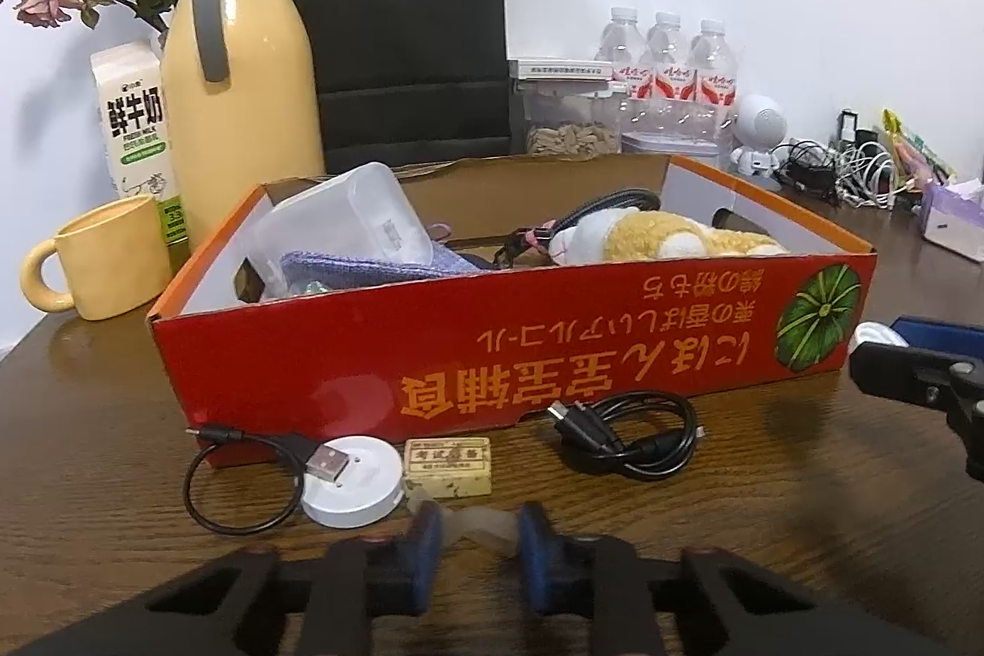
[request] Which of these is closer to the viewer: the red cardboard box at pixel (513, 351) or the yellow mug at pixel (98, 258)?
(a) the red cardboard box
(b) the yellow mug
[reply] a
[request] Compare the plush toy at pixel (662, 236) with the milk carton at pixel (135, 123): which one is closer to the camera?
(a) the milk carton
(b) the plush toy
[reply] b
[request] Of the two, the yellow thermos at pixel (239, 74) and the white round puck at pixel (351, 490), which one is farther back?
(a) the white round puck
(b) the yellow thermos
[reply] b
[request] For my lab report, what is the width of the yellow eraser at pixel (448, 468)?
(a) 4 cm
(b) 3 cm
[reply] b
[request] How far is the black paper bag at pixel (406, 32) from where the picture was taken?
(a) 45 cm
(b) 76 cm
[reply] a
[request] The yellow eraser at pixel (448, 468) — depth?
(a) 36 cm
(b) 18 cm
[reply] b
